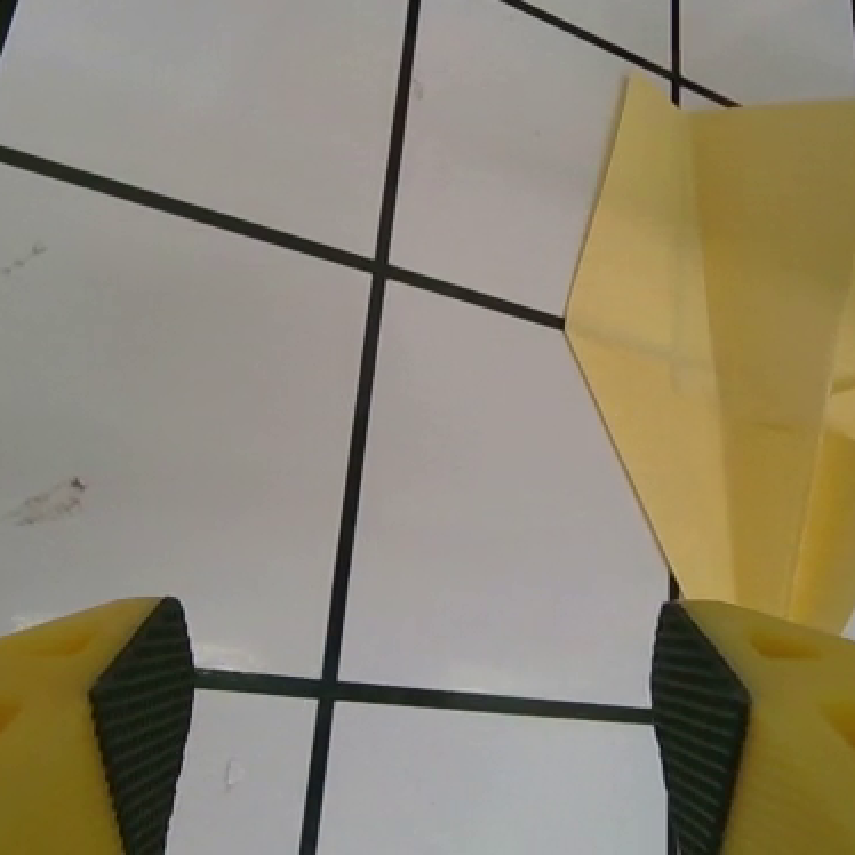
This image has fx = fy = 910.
To center the gripper on the paper plane at pixel column 757, row 364, go left or right?

Right

Determine if the end effector, advanced 7 centimeters along its pointing direction, would still be short of the paper plane at pixel column 757, row 364. (Y/N)

Y

